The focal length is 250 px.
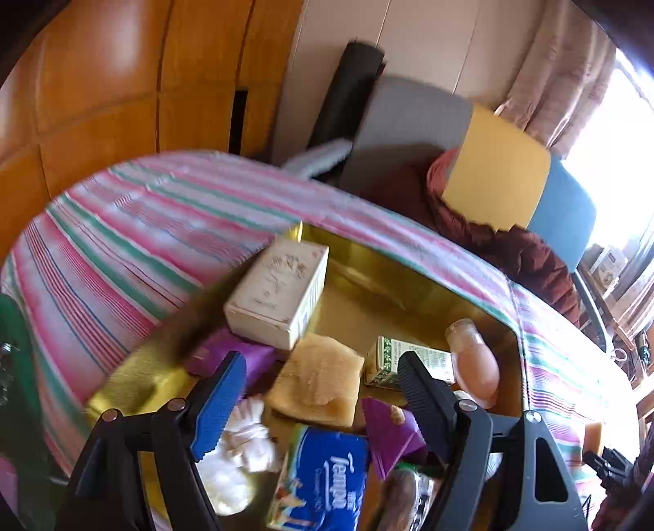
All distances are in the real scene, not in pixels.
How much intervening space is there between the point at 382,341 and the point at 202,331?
5.58 inches

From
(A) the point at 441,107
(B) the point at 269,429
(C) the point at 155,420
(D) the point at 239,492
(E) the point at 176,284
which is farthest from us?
(A) the point at 441,107

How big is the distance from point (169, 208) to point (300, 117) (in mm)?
1046

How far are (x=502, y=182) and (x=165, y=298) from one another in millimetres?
1020

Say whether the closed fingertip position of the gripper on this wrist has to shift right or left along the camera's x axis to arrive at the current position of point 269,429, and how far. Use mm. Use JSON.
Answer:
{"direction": "left", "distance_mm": 37}

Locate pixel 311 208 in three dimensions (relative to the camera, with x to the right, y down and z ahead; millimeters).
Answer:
(-15, -120, 381)

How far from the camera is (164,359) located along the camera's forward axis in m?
0.15

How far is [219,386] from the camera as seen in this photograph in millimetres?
80

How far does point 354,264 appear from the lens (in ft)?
0.89

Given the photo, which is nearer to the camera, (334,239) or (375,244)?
(334,239)

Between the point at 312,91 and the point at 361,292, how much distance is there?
1173 millimetres

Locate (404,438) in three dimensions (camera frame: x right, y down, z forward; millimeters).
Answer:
(50, 93, 126)

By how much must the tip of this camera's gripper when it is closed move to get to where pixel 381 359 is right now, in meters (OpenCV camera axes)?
(0.044, 0.020, 0.043)

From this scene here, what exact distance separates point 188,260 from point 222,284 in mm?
106

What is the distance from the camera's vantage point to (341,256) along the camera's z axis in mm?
272

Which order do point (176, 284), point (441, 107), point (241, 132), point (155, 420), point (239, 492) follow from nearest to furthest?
point (155, 420) < point (239, 492) < point (176, 284) < point (441, 107) < point (241, 132)

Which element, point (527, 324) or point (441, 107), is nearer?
point (527, 324)

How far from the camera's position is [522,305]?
339 mm

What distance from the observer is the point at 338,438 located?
13.3cm

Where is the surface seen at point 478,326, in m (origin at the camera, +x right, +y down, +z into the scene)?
(0.168, 0.044, 0.229)

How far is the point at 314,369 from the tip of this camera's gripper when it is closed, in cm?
3.6

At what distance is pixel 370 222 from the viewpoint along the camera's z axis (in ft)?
1.25

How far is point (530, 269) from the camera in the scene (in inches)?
19.47

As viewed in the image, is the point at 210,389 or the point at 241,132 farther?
the point at 241,132

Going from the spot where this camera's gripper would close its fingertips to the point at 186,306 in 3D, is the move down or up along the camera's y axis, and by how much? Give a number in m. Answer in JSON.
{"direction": "up", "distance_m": 0.020}

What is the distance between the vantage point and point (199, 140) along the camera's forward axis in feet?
2.37
